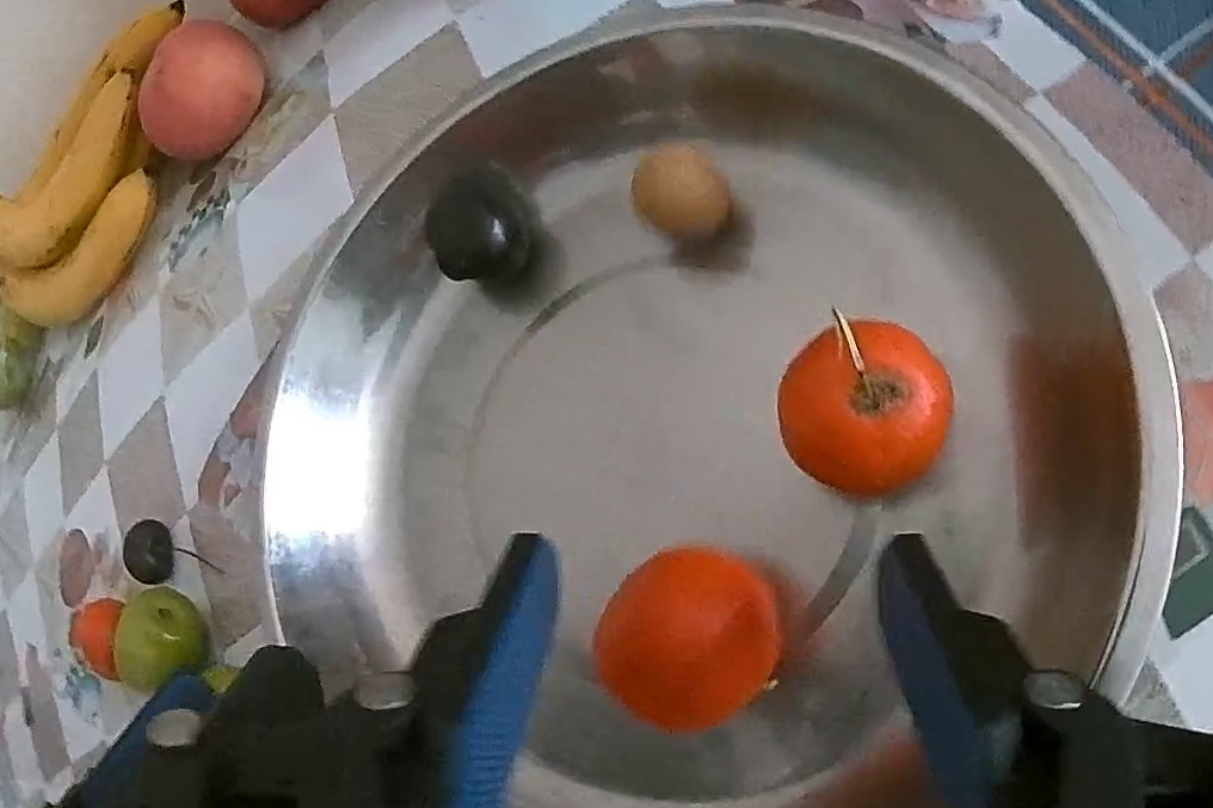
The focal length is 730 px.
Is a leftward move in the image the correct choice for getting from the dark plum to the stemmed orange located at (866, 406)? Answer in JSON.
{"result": "no"}
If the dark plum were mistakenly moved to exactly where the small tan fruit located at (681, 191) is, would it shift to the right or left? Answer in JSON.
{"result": "right"}
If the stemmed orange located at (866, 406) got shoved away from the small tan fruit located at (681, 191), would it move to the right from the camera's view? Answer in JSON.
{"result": "yes"}
